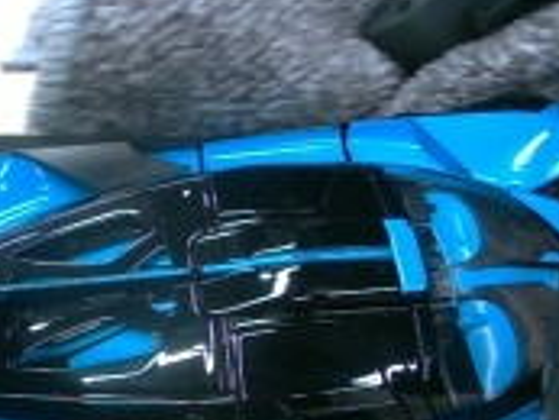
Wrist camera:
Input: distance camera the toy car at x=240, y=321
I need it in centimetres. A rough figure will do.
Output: 9 cm.
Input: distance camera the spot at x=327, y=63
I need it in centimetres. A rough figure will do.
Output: 12 cm.
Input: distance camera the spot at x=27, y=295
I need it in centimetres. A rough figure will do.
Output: 9 cm.
